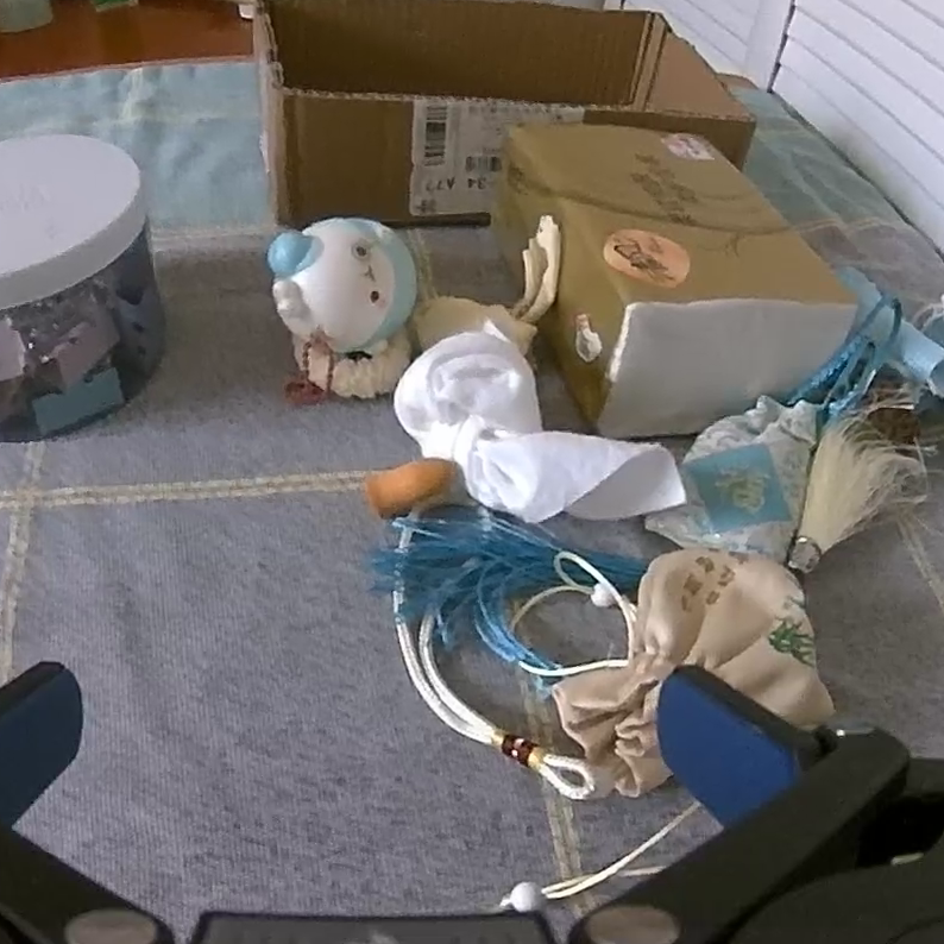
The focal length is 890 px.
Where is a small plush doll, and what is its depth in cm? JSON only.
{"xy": [345, 272], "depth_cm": 27.9}
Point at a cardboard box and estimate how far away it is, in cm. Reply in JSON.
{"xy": [391, 100], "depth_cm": 34.1}
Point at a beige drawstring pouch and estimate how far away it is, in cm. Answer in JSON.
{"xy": [715, 610], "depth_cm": 22.0}
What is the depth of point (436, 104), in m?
0.34
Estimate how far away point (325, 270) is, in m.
0.28
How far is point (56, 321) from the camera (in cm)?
26.8
